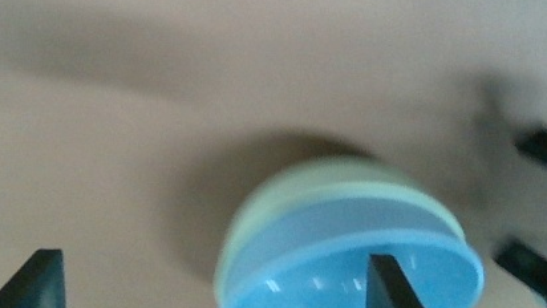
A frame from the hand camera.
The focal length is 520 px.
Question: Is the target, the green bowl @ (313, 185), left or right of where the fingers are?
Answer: Right

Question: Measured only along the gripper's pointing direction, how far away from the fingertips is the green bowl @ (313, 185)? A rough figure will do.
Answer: ~3 inches

